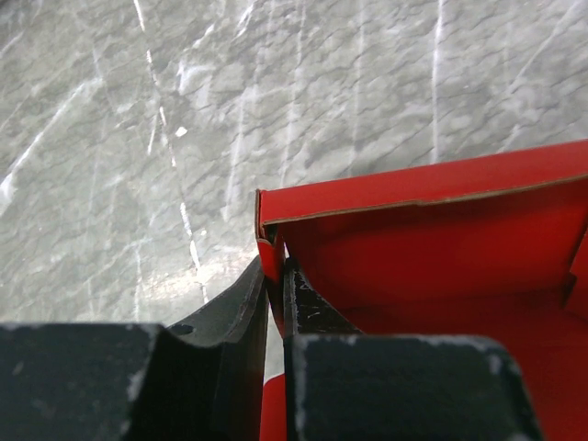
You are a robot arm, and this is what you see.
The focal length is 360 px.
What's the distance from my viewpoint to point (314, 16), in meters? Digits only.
0.204

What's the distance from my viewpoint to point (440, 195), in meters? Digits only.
0.103

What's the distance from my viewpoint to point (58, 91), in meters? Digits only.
0.230

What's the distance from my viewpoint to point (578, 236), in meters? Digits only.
0.145

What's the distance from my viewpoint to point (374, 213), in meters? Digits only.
0.145

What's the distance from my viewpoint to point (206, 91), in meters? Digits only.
0.209

